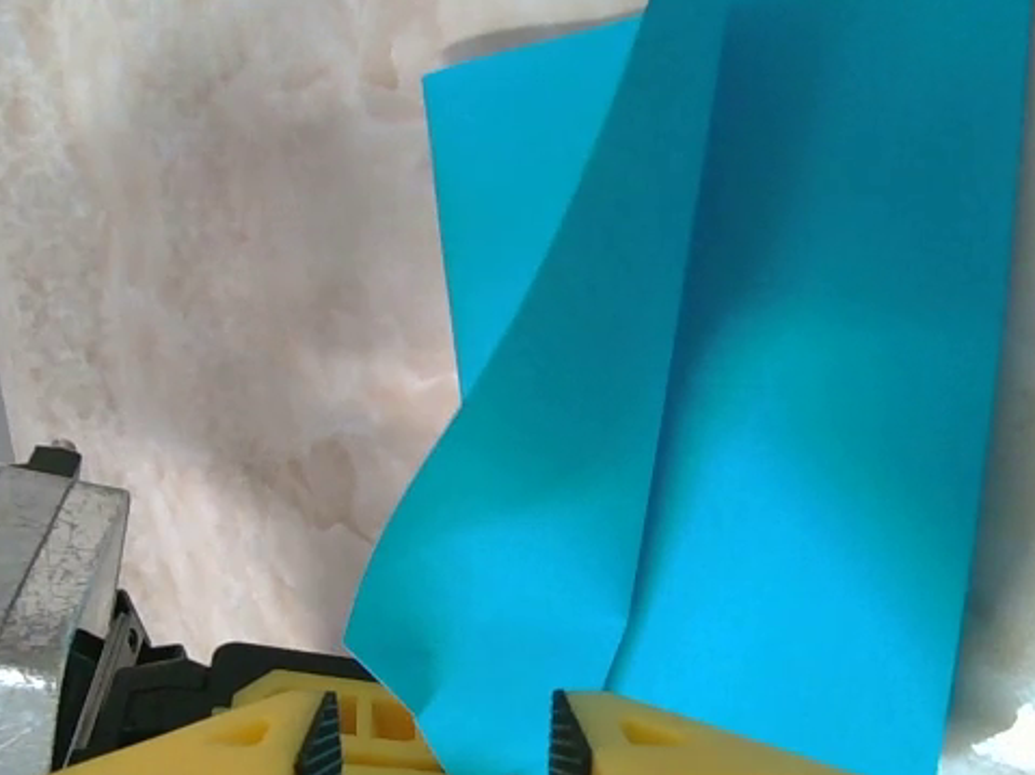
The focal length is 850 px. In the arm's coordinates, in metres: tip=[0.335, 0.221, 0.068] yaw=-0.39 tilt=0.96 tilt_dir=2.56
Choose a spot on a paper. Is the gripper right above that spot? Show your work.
Paper: at (789, 605)
Spot straight below the gripper: (757, 584)
Gap right in the image ≈ 0.006 m
Gap up in the image ≈ -0.001 m
Image right, in the arm's axes = (cos(yaw), sin(yaw)) = (cos(-0.39), sin(-0.39)) = (0.925, -0.380)
Image up, in the arm's axes = (-sin(yaw), cos(yaw)) = (0.380, 0.925)
Move = gap right · image right + gap up · image up = 0.006 · (0.925, -0.380) + (-0.001) · (0.380, 0.925) = (0.005, -0.003) m
Target = tip + move = (0.335, 0.221) + (0.005, -0.003) = (0.340, 0.218) m
Distance to move = √(0.005² + (-0.003)²) = 0.006 m
Lined up (within 0.02 m)? 0.006 < 0.02, so yes
